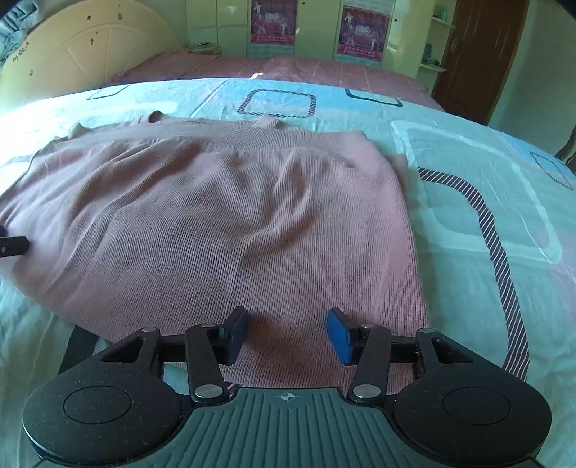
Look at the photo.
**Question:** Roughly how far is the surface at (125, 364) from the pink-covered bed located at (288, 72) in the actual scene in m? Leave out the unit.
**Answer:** 1.439

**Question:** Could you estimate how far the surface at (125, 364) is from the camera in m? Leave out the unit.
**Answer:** 0.060

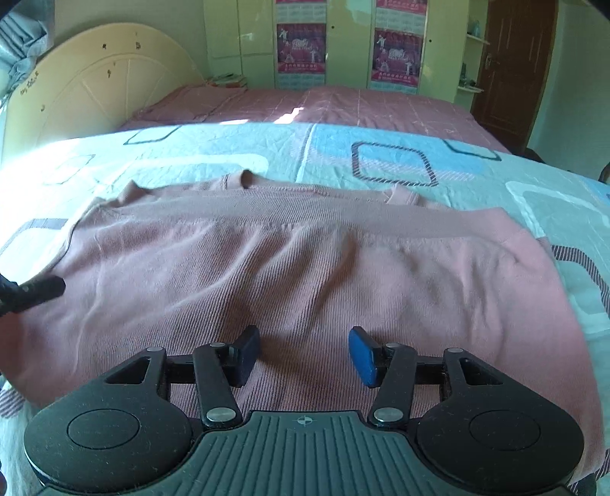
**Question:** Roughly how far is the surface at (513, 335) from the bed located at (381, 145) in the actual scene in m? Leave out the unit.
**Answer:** 0.308

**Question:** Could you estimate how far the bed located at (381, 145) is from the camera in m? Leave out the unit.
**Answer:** 0.375

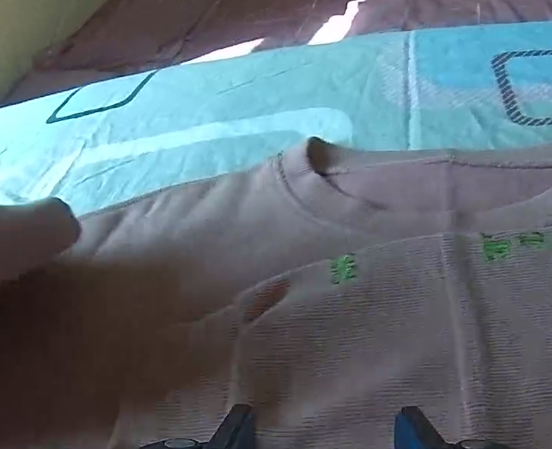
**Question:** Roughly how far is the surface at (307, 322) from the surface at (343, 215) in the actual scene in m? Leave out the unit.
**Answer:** 0.076

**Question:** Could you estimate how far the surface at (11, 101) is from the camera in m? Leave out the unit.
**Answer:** 1.395

